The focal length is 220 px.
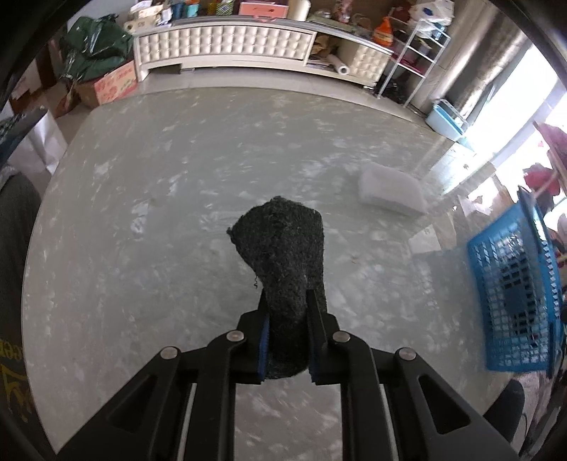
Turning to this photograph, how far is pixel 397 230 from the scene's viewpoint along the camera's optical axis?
0.212m

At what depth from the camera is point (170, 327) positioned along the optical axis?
0.131 metres

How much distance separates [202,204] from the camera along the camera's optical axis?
0.579 feet

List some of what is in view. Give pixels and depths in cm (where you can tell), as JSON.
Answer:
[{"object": "white foam block", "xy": [390, 192], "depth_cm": 21.1}, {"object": "blue basket", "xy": [514, 294]}, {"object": "marble table", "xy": [142, 248], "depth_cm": 14.9}, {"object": "dark grey fuzzy cloth", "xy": [280, 245], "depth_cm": 11.1}, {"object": "cabinet", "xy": [227, 46]}]

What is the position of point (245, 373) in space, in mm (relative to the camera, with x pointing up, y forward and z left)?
(-45, 61, 14)

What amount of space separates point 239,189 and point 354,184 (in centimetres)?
12.1

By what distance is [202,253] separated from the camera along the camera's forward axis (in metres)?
0.159

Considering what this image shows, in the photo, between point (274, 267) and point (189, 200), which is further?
point (189, 200)

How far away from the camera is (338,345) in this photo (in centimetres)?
7.0

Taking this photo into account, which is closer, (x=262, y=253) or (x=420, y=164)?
(x=262, y=253)

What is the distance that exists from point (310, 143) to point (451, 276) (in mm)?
235

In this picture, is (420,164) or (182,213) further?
(420,164)

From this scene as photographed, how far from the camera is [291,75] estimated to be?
3.539 feet

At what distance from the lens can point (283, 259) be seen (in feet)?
0.355

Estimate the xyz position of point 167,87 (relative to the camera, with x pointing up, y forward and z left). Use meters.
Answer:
(0.796, 0.820, 0.636)

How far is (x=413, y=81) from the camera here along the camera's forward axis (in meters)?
1.133

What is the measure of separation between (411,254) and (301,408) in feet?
0.592

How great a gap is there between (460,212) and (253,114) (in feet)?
1.123
